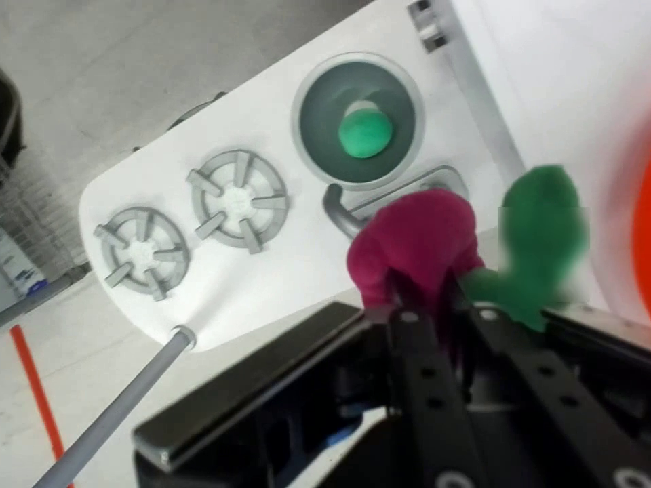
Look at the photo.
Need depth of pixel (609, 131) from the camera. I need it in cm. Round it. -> The camera is 21 cm from pixel (609, 131).
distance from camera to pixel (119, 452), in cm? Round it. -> Estimated at 154 cm.
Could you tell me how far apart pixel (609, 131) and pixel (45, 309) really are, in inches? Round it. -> It's about 58 in.
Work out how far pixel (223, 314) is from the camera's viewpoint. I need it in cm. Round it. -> Maybe 73 cm.
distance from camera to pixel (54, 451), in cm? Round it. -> It's roughly 154 cm from the lens.
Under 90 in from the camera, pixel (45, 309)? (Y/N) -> Y
